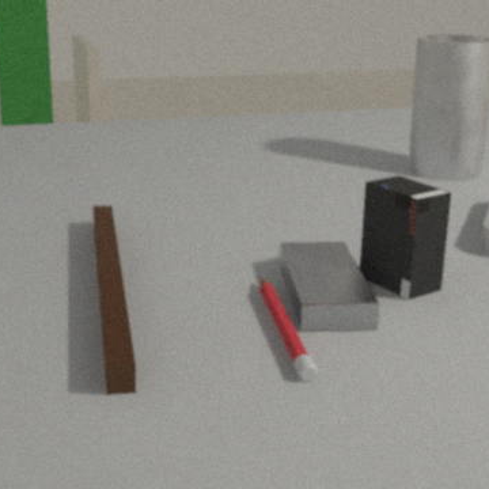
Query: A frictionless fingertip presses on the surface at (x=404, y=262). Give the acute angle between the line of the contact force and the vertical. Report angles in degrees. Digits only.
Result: 90
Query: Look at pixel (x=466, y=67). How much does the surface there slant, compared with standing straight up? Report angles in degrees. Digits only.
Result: 0
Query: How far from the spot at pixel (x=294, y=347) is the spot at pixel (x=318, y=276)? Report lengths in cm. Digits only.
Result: 8
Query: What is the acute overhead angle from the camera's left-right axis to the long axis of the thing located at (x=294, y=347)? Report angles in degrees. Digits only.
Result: 80
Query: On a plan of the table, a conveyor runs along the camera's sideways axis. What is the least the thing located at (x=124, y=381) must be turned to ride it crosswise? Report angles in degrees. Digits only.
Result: 11
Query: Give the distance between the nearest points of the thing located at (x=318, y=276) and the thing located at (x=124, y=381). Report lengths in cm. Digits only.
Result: 10
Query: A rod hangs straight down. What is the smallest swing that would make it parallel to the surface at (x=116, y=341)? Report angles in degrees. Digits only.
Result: 90
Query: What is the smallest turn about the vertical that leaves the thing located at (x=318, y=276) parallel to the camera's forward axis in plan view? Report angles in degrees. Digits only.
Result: 5
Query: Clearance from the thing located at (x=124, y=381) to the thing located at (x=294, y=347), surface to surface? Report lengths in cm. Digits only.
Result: 8
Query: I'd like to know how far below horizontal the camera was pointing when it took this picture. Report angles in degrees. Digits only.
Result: 20
